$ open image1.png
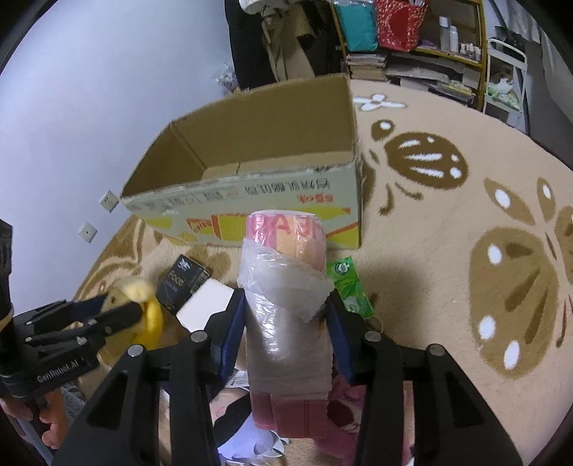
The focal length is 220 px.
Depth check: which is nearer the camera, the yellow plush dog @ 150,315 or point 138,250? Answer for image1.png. the yellow plush dog @ 150,315
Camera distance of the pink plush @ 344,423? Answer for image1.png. roughly 3.7 inches
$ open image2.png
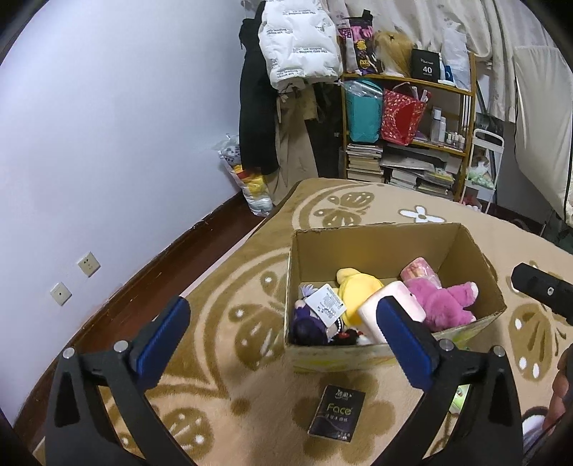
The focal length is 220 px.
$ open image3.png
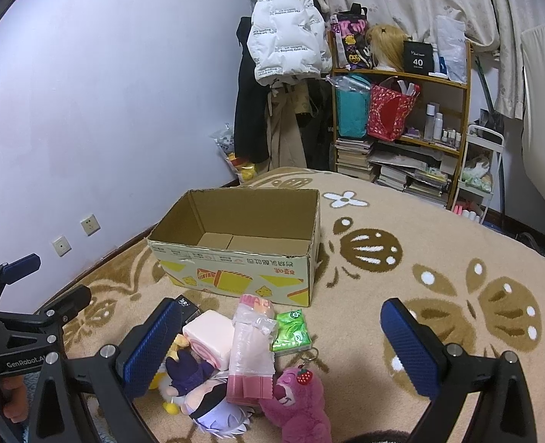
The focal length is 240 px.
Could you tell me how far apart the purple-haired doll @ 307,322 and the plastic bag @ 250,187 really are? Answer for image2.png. roughly 42.5 inches
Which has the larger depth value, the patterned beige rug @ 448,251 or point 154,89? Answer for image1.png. point 154,89
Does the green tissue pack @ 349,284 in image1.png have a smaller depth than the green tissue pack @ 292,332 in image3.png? yep
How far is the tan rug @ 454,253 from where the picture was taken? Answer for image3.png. roughly 13.9 inches
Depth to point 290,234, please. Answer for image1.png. roughly 4.5 inches
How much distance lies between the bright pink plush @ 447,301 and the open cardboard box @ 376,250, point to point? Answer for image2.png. roughly 4.7 inches
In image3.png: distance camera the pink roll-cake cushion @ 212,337 roughly 9.9 inches
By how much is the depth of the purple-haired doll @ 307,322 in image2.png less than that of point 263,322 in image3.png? 1.7 inches
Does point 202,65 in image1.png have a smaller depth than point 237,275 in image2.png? nope
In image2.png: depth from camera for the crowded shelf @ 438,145 roughly 33.7 inches
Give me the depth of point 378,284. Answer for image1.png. roughly 7.2 inches
